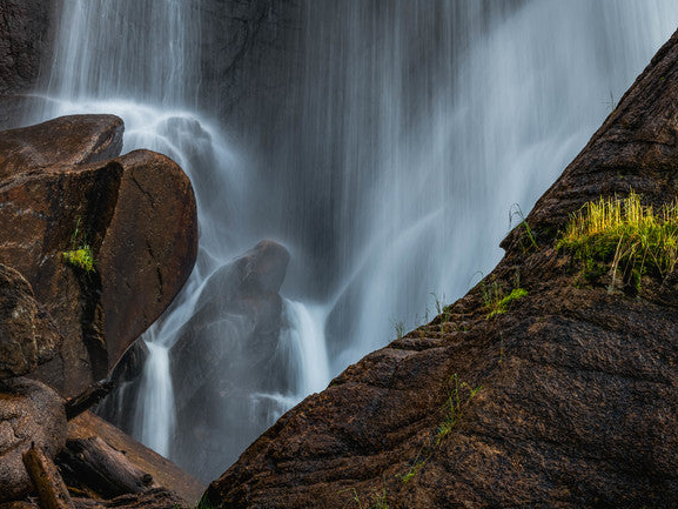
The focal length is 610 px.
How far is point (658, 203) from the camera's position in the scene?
4699 millimetres

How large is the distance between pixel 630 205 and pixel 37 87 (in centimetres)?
1664

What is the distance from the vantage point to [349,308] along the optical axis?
22.9m

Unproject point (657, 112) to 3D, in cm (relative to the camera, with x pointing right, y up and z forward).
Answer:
(264, 118, 508)

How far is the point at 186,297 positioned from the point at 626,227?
46.7 feet

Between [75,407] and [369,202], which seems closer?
[75,407]

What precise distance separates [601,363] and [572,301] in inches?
17.6

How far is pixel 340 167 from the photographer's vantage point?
2707 centimetres

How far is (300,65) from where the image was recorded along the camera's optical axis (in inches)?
1062

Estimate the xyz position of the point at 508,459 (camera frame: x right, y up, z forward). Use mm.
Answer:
(958, -1157, 3461)

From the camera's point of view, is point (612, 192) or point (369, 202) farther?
point (369, 202)

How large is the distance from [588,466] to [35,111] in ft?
53.9

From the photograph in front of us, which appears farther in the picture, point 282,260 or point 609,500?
point 282,260

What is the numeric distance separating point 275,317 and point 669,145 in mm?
14149

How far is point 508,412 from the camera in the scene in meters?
3.62

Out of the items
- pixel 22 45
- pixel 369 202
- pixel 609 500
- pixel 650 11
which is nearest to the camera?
pixel 609 500

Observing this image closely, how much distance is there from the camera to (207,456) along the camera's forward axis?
14.9 meters

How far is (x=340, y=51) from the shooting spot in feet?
89.2

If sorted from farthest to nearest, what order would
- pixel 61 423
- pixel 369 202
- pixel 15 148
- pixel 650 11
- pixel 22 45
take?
pixel 369 202
pixel 650 11
pixel 22 45
pixel 15 148
pixel 61 423

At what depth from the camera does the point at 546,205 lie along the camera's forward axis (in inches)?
208

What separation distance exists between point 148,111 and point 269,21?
8.25m

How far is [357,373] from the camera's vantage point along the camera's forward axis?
4592 mm

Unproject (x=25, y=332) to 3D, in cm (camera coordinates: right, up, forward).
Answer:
(-358, -88, 699)
